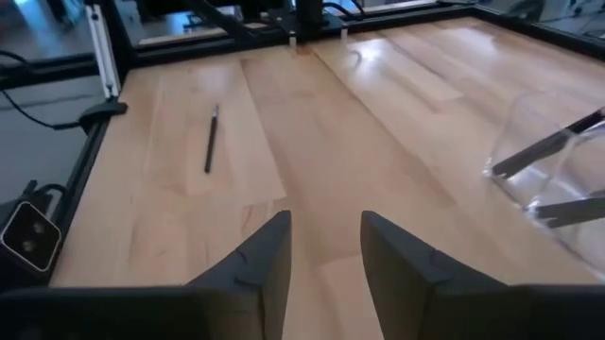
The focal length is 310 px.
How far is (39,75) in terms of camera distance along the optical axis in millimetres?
530

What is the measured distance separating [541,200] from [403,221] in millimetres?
120

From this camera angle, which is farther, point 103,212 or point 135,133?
point 135,133

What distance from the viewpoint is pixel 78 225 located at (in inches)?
10.84

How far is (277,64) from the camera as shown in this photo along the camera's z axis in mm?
524

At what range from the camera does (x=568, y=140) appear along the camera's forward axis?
0.229 metres

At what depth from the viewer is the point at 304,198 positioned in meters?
0.283

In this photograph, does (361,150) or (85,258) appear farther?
(361,150)

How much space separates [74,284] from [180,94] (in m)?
0.309

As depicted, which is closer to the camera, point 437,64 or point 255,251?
point 255,251

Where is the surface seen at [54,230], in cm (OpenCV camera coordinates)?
(-19.9, 4.7, 24.6)

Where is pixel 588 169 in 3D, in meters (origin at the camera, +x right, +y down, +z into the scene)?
(0.229, -0.002, 0.242)

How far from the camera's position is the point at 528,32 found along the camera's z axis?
56.0 centimetres

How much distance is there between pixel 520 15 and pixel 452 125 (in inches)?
16.84

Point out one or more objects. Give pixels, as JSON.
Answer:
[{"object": "holder", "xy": [548, 161]}]

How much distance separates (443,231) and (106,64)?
0.529 metres

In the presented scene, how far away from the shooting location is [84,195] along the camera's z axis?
305 mm

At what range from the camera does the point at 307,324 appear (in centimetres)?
19.7
